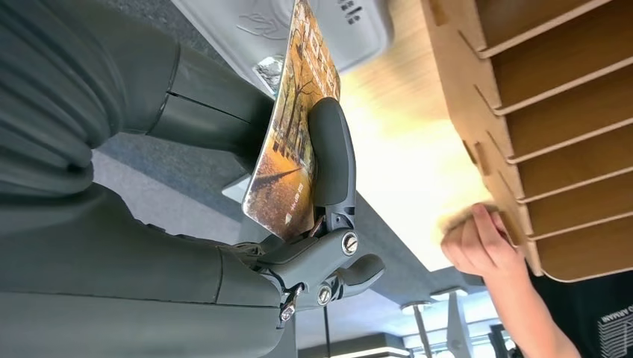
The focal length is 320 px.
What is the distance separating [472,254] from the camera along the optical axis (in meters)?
0.389

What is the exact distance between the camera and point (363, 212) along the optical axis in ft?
6.570

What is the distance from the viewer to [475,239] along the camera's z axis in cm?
38.3

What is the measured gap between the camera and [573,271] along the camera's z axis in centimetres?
17.3

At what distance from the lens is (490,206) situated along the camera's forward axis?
38.4cm

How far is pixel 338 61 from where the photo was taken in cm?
17.8

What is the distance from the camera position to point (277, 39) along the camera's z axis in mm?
163

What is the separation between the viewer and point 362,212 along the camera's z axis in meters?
2.002
